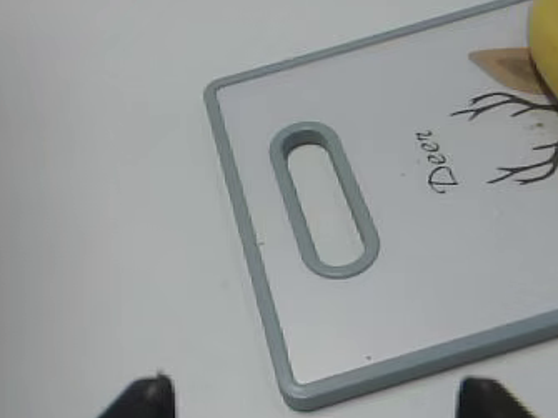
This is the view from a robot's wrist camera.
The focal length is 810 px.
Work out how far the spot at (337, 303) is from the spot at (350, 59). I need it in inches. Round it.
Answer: 7 in
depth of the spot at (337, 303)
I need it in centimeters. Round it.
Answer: 39 cm
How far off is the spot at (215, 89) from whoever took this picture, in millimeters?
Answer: 489 mm
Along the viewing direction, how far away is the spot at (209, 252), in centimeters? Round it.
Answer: 42 cm
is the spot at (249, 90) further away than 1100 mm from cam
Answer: no
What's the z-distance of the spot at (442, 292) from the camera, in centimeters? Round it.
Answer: 38 cm
